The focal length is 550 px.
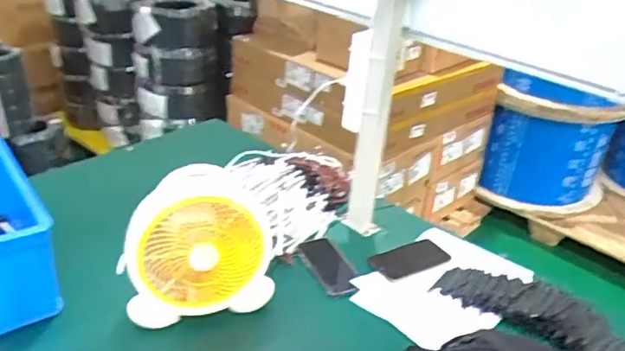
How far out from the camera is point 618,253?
2.207 metres

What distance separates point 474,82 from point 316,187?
116.4 cm

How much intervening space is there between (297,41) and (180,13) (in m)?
0.438

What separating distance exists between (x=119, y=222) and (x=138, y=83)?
3.990 ft

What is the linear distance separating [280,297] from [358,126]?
0.351 m

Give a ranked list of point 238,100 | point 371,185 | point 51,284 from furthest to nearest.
point 238,100
point 371,185
point 51,284

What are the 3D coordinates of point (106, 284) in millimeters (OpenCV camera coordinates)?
(-344, 183, 926)

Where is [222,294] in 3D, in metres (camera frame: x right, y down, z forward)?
(-0.142, 0.187, 0.868)

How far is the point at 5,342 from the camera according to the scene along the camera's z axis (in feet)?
2.683

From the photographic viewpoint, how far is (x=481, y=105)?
2212mm

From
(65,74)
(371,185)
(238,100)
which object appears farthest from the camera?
(65,74)

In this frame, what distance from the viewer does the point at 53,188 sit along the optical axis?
3.609ft

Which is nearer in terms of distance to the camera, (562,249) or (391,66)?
(391,66)

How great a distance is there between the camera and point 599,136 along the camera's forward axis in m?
2.282

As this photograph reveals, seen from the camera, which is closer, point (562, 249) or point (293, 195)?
point (293, 195)

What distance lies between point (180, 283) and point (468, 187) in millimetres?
1731

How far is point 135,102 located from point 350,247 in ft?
4.951

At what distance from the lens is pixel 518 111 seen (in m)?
2.332

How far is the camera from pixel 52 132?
6.706ft

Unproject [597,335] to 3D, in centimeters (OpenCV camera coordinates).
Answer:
(44.8, 25.2, 87.0)

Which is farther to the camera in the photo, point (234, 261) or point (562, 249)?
point (562, 249)

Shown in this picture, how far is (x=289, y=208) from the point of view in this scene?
1119 mm

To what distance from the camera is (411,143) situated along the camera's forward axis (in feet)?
6.348
